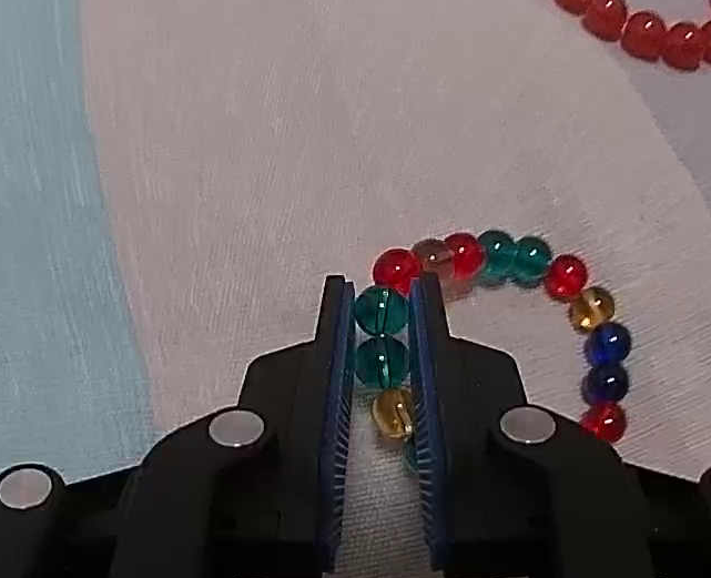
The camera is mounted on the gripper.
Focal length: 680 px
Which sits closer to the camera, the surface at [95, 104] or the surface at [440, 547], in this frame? surface at [440, 547]
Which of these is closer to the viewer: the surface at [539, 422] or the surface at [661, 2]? surface at [539, 422]
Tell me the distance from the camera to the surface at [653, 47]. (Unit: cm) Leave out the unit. 18.0
